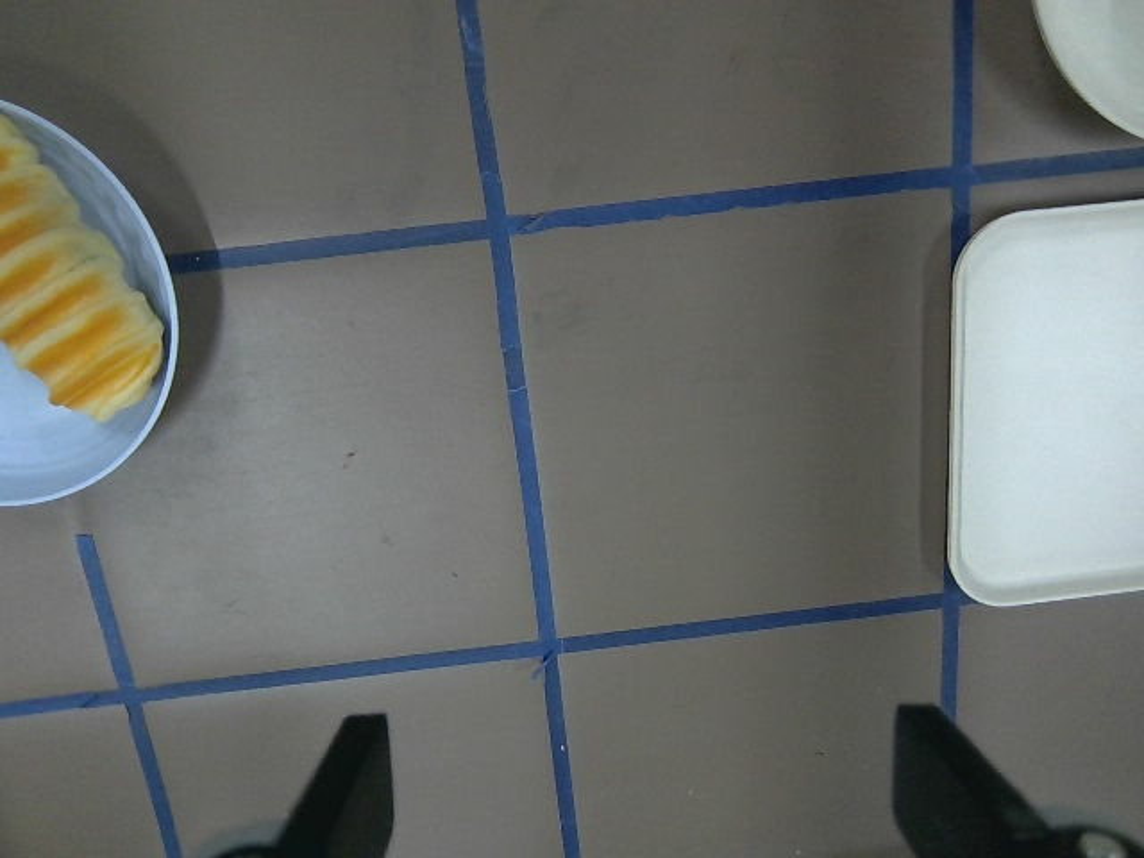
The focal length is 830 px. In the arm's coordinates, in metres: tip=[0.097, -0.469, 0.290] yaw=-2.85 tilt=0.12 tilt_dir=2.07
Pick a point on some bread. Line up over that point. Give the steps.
Bread: pixel (77, 326)
Where the gripper would land: (586, 423)
Offset right in the image ≈ -0.235 m
Offset up in the image ≈ 0.061 m
Image right, in the arm's axes = (cos(yaw), sin(yaw)) = (cos(-2.85), sin(-2.85)) = (-0.958, -0.287)
Image up, in the arm's axes = (-sin(yaw), cos(yaw)) = (0.287, -0.958)
Move = offset right × image right + offset up × image up = -0.235 × (-0.958, -0.287) + 0.061 × (0.287, -0.958) = (0.243, 0.009) m
Goal = tip + move = (0.097, -0.469) + (0.243, 0.009) = (0.340, -0.460) m
Distance to move = √(0.243² + 0.009²) = 0.243 m
Lined up before moving (within 0.02 m)? 0.243 ≥ 0.02, so no
